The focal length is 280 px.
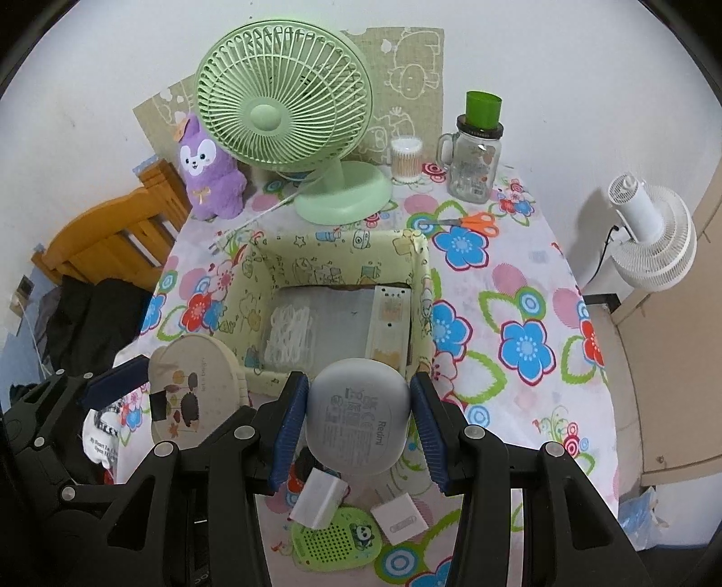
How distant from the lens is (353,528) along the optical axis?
0.710 ft

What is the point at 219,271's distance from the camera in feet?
1.38

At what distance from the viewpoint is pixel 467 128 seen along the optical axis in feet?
1.04

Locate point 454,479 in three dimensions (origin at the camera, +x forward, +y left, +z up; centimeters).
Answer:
(6.1, -2.5, -4.5)

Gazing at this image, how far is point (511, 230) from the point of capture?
38.8 cm

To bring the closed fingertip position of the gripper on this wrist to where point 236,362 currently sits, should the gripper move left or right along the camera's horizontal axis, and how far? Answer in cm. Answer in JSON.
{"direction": "left", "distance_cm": 6.5}

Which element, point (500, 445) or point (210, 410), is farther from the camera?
point (210, 410)

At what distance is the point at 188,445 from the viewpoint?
0.12 metres

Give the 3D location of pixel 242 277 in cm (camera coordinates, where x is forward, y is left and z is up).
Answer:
(27.9, 12.5, 3.4)

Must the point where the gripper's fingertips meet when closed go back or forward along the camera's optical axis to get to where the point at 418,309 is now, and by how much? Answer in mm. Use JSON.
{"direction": "forward", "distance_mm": 116}

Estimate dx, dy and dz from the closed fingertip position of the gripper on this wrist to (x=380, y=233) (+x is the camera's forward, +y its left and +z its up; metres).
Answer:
(0.146, -0.021, 0.114)

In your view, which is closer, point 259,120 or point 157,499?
point 157,499

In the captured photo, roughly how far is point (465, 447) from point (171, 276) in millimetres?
537

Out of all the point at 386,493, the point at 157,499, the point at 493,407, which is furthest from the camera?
the point at 493,407

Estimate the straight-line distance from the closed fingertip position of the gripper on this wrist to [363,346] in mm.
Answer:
188

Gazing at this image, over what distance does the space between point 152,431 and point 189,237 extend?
1.556ft

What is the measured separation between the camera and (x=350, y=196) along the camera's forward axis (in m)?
0.44

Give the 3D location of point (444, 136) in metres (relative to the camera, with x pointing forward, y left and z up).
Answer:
(0.370, -0.137, 0.278)

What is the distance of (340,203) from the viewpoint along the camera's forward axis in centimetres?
43.2

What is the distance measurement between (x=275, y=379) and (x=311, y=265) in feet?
0.48

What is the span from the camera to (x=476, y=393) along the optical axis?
0.28 meters

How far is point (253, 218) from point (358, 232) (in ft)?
0.95

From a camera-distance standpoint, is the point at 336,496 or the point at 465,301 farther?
the point at 465,301

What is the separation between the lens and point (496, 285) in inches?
13.47

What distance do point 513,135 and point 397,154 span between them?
0.27 m

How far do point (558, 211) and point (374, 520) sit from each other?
0.80m

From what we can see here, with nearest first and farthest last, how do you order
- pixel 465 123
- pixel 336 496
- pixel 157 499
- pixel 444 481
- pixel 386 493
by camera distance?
pixel 157 499 < pixel 444 481 < pixel 336 496 < pixel 386 493 < pixel 465 123
